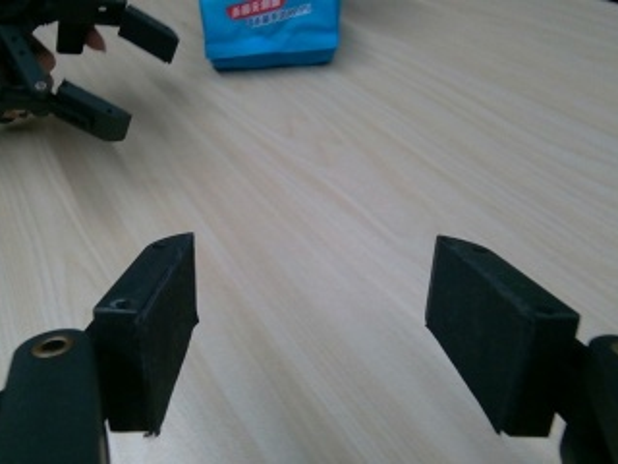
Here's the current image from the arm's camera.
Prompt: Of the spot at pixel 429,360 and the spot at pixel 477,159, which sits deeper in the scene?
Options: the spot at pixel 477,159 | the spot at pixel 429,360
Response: the spot at pixel 477,159

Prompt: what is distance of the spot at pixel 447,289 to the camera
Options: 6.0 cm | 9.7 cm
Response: 9.7 cm

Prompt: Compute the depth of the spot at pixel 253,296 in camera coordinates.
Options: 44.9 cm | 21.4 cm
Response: 21.4 cm

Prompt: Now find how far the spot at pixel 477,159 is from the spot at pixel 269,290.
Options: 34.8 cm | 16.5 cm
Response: 16.5 cm

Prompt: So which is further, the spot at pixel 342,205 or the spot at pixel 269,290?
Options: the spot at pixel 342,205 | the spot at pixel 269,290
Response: the spot at pixel 342,205

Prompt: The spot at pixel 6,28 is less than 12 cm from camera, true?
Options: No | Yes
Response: No

